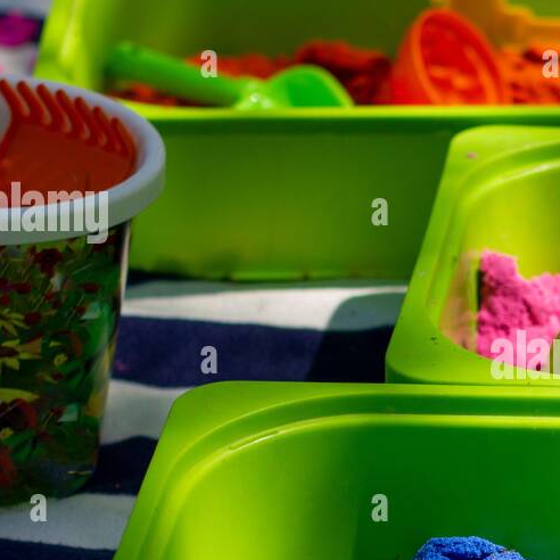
### So is the green toy shovel at (227, 87) further from the camera than 0.9 meters, would you say? Reply YES or NO.
YES

### What's the distance to the surface at (230, 553) from the camera position?
1.05 meters or so.

### I'd like the distance from the camera to the orange kinetic sand at (516, 67).
I'd estimate 1.43 meters.

### How far is the surface at (520, 235) from where the picture was taken?
Around 1.25 meters.

### I want to know how far the surface at (367, 520) is from the camera.
Close to 1.08 meters.

